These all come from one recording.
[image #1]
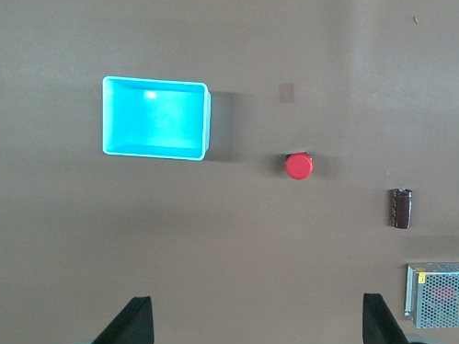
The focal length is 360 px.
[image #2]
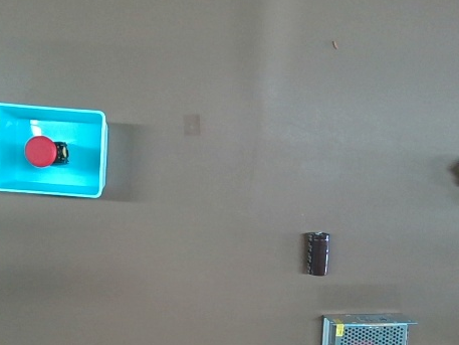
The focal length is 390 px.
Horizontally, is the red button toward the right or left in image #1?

right

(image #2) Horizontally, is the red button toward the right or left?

left

